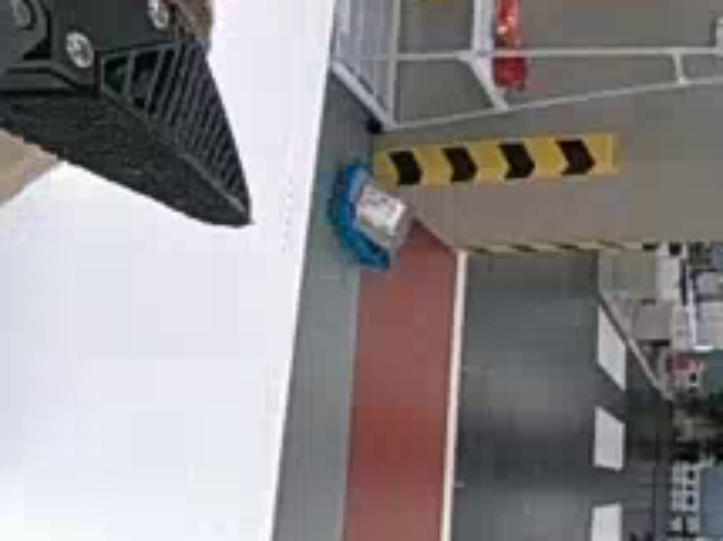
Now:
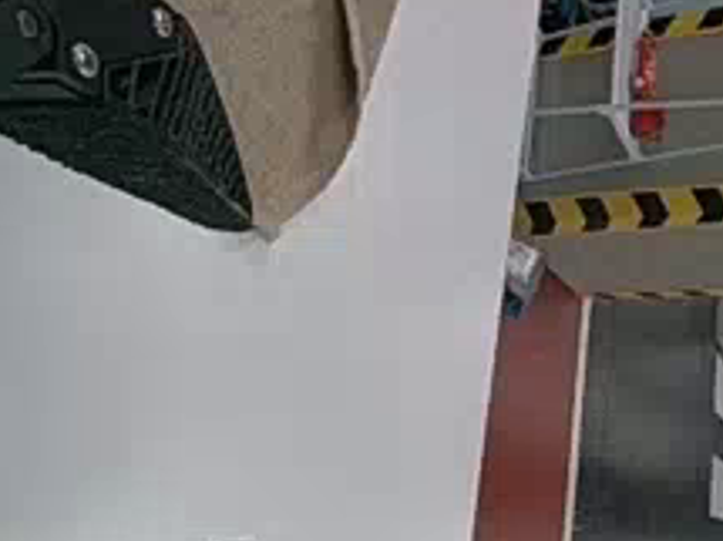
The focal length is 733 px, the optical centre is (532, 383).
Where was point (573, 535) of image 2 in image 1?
[453, 492]
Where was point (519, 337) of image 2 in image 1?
[388, 291]
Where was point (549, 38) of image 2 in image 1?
out of view
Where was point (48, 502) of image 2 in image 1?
out of view
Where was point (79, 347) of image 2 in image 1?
out of view
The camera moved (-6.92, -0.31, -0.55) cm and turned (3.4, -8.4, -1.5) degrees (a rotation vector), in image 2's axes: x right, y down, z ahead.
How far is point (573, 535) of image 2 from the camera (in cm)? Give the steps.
Same point in image 1: (453, 492)
Lens distortion: small
Corrected for the turn = (453, 492) rotated by (-3.4, 8.4, 1.5) degrees = (557, 536)
Disparity in x = 557 - 573 = -16 px
Pixels from centre = 557 - 532 = 25 px
Depth = (focal length * move right - pixels from centre * move ahead) / disparity = (733 * (-6.92) - 25 * (-0.55)) / (-16) = (-5072.36 - (-13.75)) / (-16) = -5058.61 / (-16) = 316.2 cm
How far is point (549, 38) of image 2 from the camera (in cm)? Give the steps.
Same point in image 1: out of view, so can't triangulate
Depth ~ 254.7 cm
